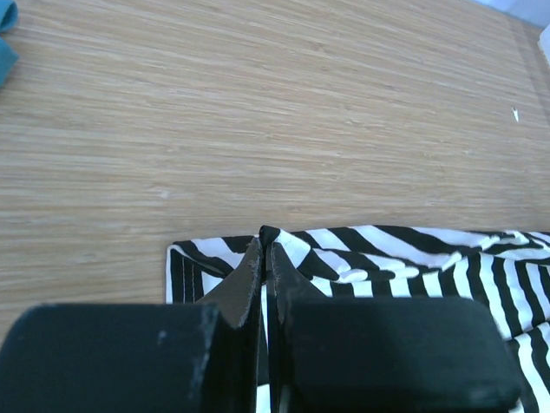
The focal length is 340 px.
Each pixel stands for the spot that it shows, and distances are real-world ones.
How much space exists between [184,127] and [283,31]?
15.0cm

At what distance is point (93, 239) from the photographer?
198mm

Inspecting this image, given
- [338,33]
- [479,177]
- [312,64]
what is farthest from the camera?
[479,177]

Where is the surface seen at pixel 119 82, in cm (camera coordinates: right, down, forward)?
(-10.8, -8.6, 23.5)

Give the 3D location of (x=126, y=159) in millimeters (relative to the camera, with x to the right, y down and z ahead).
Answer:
(-97, -31, 221)

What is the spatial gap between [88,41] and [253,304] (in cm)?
24.2

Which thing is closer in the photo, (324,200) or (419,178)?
(324,200)

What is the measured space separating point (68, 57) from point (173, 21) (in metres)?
0.087

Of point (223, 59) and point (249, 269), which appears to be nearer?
point (249, 269)

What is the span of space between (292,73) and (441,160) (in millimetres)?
182

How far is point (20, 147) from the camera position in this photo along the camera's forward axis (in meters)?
0.197

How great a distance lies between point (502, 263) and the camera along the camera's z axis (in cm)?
34.6

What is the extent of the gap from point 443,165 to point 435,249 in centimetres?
10.1

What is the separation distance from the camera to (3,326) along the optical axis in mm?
169

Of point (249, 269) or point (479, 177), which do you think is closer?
point (249, 269)

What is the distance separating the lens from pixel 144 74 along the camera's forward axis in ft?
0.807

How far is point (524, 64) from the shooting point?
1.701ft

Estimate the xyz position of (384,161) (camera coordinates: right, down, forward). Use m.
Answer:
(0.104, -0.042, 0.322)

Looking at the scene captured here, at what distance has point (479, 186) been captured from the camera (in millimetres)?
373

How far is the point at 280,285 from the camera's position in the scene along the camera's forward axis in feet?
0.311

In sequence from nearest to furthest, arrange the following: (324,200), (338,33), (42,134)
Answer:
(42,134), (324,200), (338,33)

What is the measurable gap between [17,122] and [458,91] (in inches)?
17.54

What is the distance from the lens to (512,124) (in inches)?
17.56
